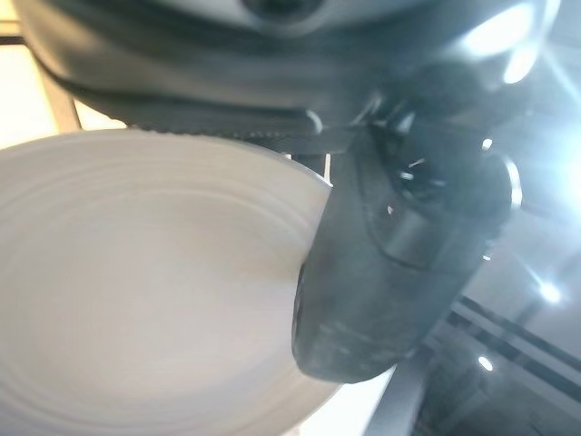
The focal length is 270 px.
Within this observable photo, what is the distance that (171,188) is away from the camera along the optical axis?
8.4 cm

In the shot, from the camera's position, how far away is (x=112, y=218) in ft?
0.292

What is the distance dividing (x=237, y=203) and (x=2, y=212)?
0.063 metres

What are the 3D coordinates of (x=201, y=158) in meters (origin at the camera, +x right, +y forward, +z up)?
(-0.028, 0.077, 0.020)

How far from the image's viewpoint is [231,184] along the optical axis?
0.276 ft

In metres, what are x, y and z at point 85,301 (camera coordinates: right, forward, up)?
(-0.079, 0.100, -0.026)

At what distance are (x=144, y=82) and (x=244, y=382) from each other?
0.452ft

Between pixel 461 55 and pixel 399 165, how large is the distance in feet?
0.081

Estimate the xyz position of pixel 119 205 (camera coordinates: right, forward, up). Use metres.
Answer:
(-0.058, 0.086, 0.007)

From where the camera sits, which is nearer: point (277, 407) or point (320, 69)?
point (320, 69)

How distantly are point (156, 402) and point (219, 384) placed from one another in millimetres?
30

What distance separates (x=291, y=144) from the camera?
0.233ft

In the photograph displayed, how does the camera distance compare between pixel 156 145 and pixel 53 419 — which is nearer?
pixel 156 145

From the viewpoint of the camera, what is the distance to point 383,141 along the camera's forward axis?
6.4 cm

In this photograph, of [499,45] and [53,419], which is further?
[53,419]

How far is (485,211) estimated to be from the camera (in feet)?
0.189

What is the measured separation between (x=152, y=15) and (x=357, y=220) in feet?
0.181

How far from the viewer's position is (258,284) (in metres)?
0.113

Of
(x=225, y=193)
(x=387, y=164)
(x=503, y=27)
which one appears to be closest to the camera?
(x=503, y=27)

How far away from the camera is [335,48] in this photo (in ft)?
0.179

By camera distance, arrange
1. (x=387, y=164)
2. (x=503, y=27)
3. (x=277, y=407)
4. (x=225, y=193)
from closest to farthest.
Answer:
(x=503, y=27)
(x=387, y=164)
(x=225, y=193)
(x=277, y=407)

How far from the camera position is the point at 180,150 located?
0.248 feet

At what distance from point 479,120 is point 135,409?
0.570ft
